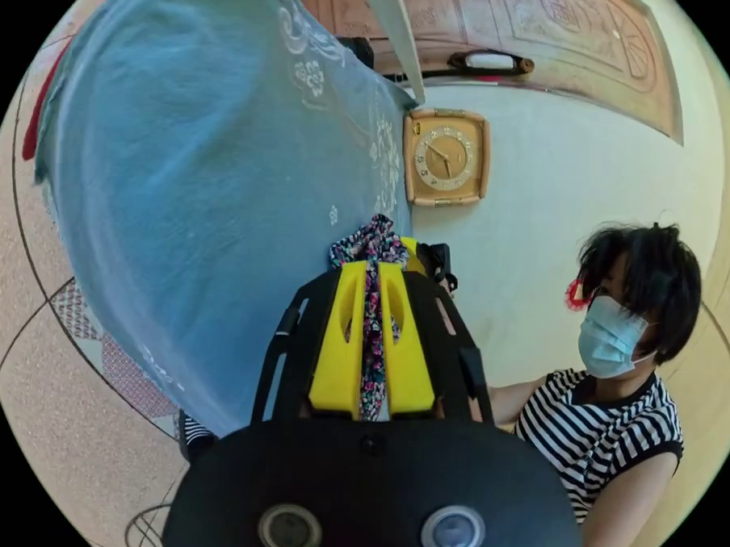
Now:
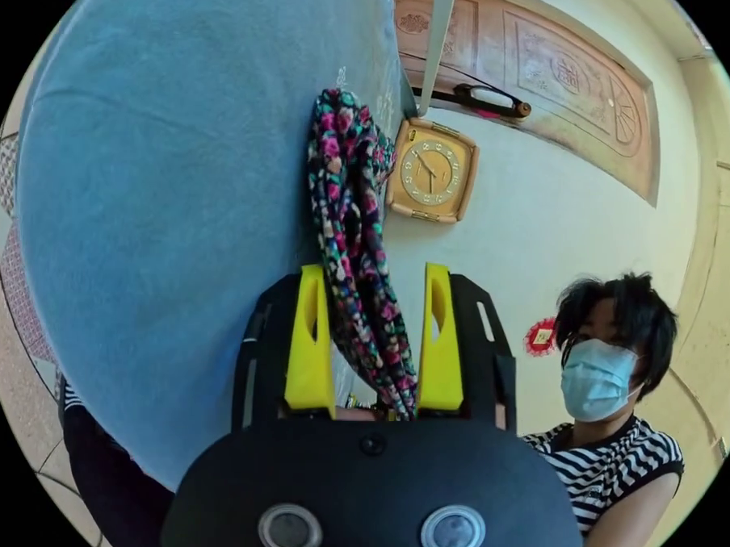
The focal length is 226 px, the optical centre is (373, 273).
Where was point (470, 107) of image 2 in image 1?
[470, 76]
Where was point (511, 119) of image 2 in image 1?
[516, 78]
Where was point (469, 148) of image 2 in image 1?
[478, 124]
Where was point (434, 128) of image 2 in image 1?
[437, 115]
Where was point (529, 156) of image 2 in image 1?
[542, 115]
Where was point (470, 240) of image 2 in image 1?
[496, 212]
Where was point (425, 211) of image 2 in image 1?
[448, 197]
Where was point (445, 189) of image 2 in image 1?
[462, 170]
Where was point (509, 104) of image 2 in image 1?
[510, 63]
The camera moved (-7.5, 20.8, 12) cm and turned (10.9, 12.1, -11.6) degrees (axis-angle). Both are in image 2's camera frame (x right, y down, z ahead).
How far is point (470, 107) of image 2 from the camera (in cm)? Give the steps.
In image 1: (470, 76)
Lens distortion: too large to triangulate
Depth: about 103.2 cm
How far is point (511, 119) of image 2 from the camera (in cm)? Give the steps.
In image 1: (516, 78)
Lens distortion: too large to triangulate
Depth: about 103.6 cm
